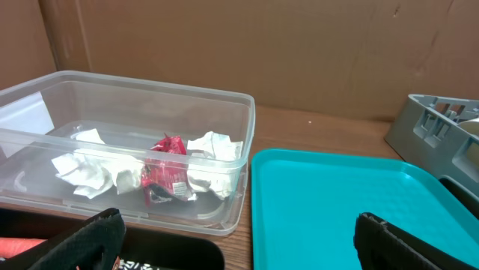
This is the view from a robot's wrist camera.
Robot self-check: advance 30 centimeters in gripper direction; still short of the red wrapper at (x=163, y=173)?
No

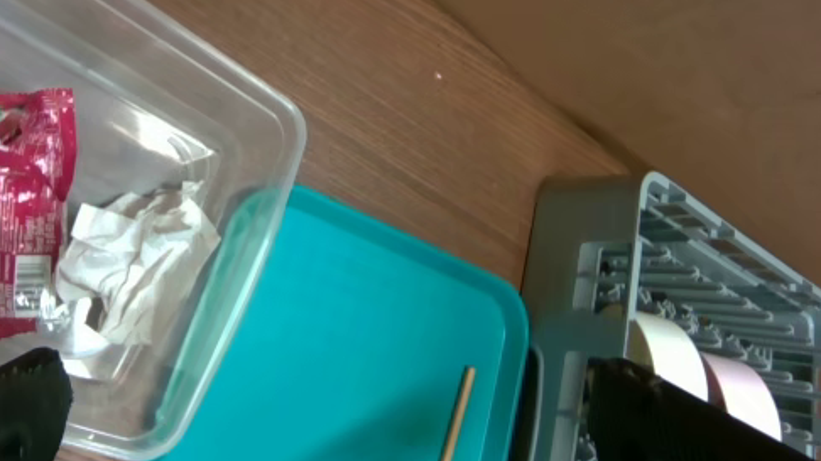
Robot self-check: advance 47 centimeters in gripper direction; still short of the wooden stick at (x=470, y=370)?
No

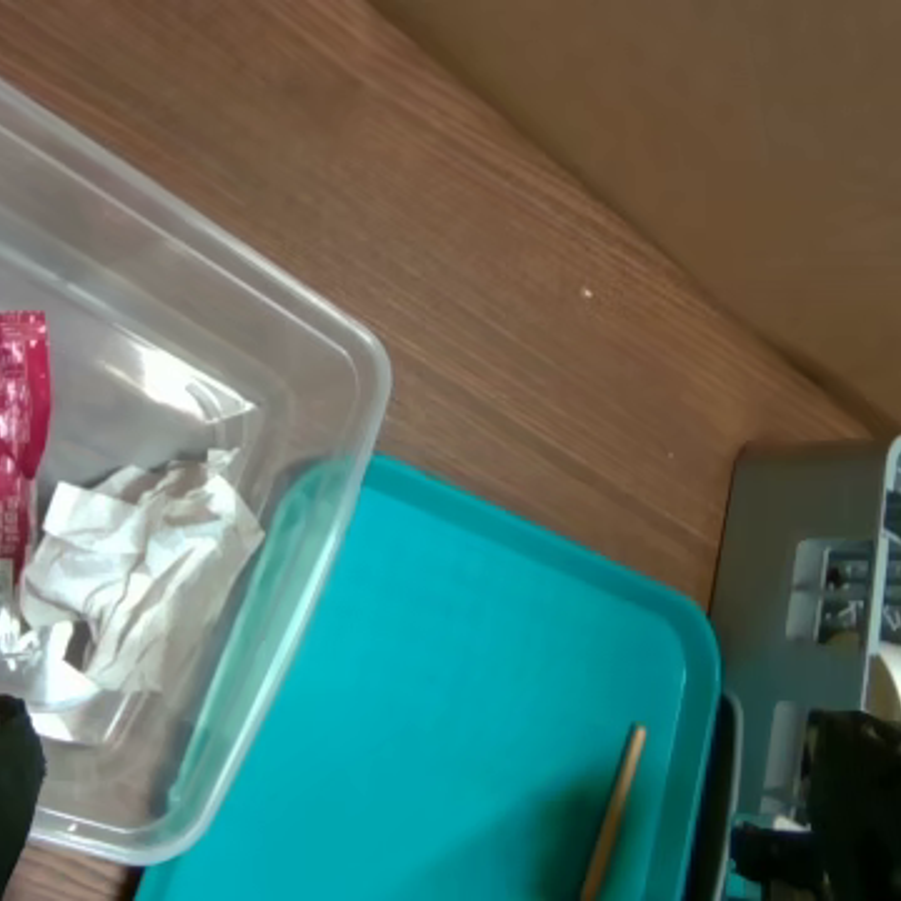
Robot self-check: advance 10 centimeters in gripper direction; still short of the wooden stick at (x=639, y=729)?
Yes

